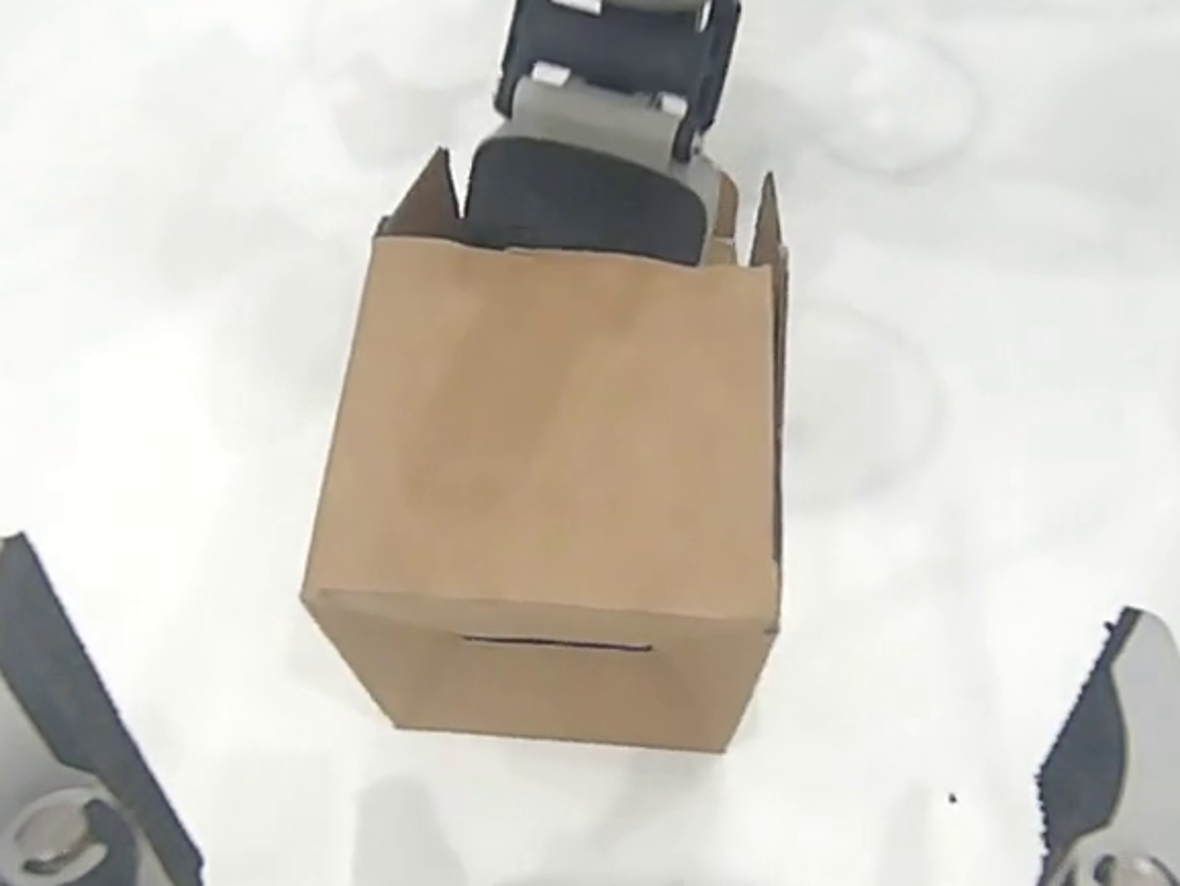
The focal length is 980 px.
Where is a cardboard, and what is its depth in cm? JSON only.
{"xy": [546, 521], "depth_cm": 16.7}
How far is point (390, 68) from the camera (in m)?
0.333
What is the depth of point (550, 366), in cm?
18.1
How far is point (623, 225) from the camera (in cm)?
20.4
